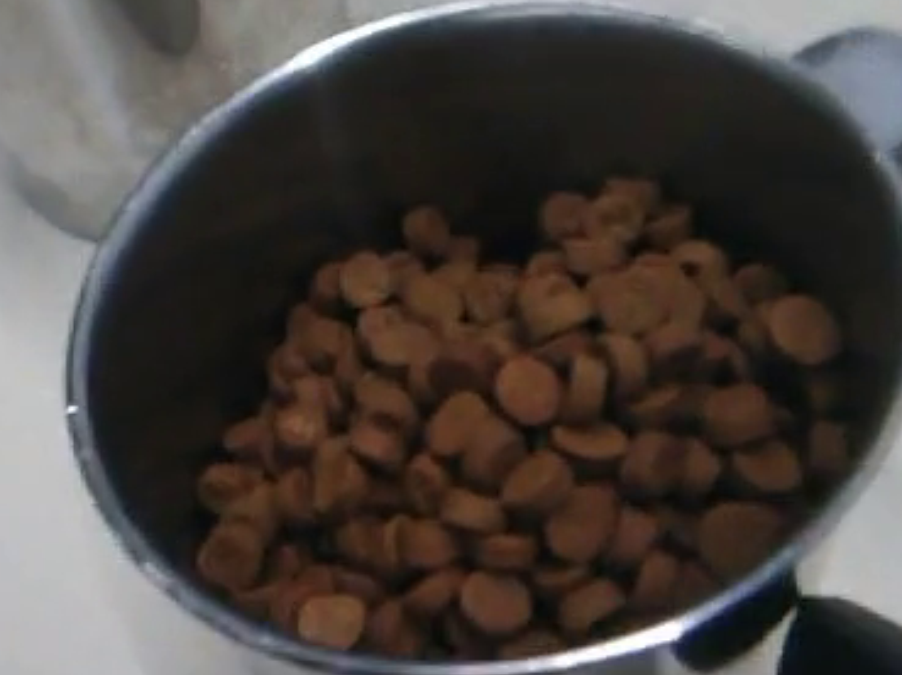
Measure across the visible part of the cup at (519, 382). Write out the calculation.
True size ≈ 7.6 cm
Opposite edges: (118, 220), (843, 513)
Size in pixels = sqrt((843 - 118)^2 + (513 - 220)^2) = 782 px
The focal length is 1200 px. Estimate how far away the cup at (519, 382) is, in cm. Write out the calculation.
Distance = focal length * true size / size in pixels = 1200 * 7.6 / 782 = 11.7 cm
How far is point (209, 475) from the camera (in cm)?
14.3
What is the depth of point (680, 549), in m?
0.12
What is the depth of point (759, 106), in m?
0.13
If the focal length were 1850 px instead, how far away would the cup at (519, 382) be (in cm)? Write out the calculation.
Distance = focal length * true size / size in pixels = 1850 * 7.6 / 782 = 18.0 cm
